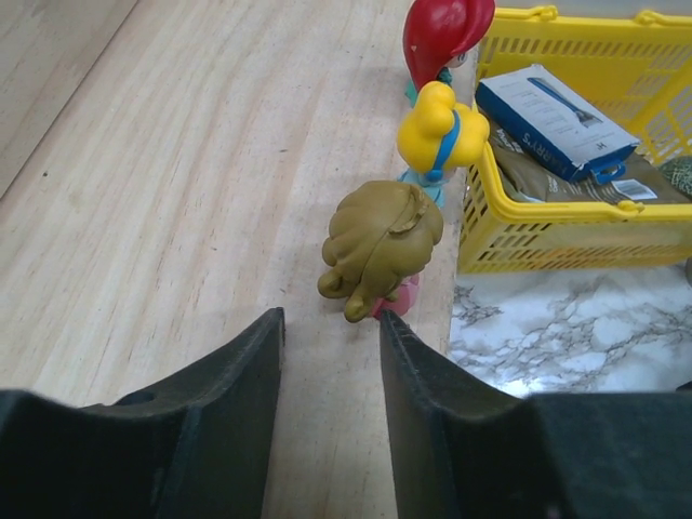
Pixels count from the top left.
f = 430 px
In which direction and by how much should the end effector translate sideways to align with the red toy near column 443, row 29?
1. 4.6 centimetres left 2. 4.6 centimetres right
2.
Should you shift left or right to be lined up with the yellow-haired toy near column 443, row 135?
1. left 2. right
2.
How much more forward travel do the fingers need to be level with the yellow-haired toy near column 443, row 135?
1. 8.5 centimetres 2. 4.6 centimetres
2.
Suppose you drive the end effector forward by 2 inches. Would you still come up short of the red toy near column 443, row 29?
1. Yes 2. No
1.
